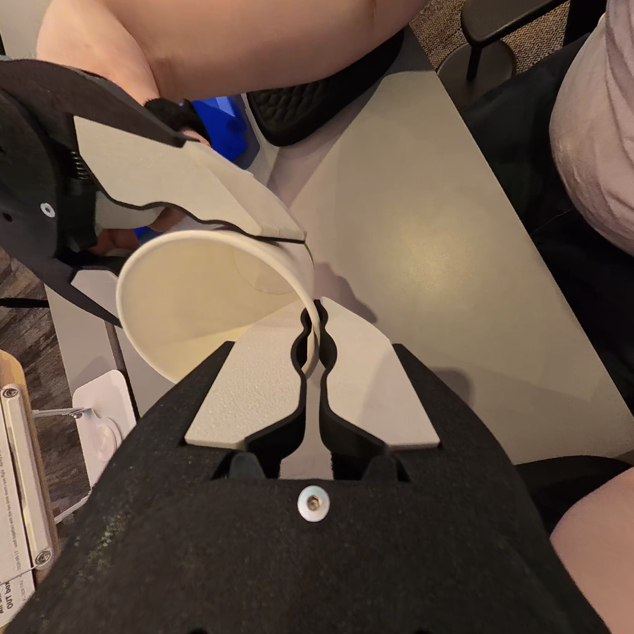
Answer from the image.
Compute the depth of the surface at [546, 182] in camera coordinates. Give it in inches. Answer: Its depth is about 13.1 inches.
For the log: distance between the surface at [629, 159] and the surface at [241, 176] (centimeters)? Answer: I get 33.5 centimeters.
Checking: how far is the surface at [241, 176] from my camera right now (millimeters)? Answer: About 106 millimeters.
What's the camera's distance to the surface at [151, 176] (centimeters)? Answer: About 10.3 centimeters from the camera.
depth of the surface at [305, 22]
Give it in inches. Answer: Its depth is about 8.0 inches.
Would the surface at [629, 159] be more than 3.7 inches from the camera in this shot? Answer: yes
